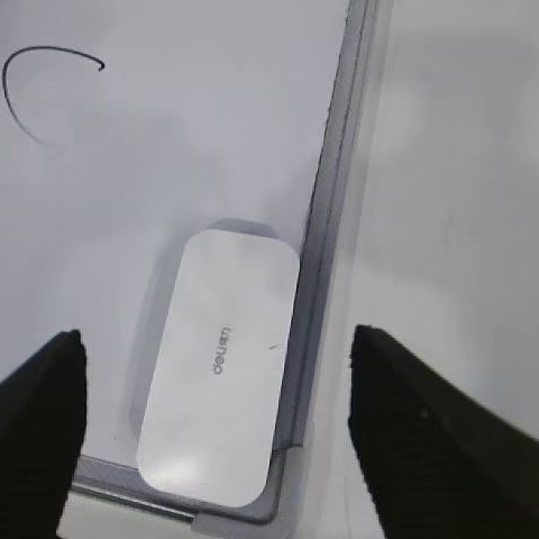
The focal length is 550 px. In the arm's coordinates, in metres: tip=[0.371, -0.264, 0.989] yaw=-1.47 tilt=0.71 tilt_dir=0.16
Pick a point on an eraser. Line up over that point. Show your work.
Eraser: at (218, 376)
Going straight down, the gripper lands at: (224, 387)
Offset right in the picture ≈ -0.002 m
Offset up in the picture ≈ 0.005 m
Picture right, in the arm's axes = (cos(yaw), sin(yaw)) = (cos(-1.47), sin(-1.47)) = (0.101, -0.995)
Picture up, in the arm's axes = (-sin(yaw), cos(yaw)) = (0.995, 0.101)
Move = offset right × picture right + offset up × picture up = -0.002 × (0.101, -0.995) + 0.005 × (0.995, 0.101) = (0.005, 0.002) m
Goal = tip + move = (0.371, -0.264) + (0.005, 0.002) = (0.376, -0.262) m
Length of the move = √(0.005² + 0.002²) = 0.005 m
Already lined up (within 0.02 m)? 0.005 < 0.02, so yes
